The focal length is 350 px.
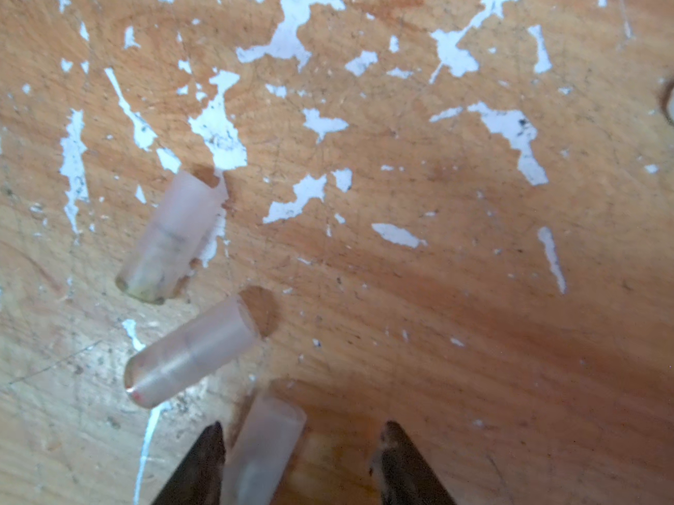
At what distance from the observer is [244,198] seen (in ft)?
0.354

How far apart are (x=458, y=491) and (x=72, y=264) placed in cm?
13.4

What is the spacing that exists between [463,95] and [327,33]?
0.048 meters

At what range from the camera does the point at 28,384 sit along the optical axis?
0.329 ft

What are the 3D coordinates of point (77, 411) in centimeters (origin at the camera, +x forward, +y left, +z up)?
(10.1, 8.0, -4.6)

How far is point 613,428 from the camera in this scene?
111 mm

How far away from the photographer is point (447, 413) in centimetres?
10.8

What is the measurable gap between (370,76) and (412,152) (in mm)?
27

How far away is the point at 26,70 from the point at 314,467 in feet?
0.499

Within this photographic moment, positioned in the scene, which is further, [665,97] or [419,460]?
[665,97]

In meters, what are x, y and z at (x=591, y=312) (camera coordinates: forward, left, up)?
(0.113, -0.075, -0.017)

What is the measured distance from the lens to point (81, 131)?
0.346ft

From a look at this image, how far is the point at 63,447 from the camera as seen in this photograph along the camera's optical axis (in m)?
0.100

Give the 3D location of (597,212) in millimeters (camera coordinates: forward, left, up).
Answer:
(115, -78, 12)

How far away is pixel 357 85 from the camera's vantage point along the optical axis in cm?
11.2

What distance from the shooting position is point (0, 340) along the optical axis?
0.330 feet

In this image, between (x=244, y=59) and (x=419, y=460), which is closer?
(x=419, y=460)

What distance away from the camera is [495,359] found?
4.34 inches

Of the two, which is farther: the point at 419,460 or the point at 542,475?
the point at 542,475

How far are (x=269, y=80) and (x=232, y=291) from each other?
0.213 feet

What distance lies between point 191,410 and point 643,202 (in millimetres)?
150
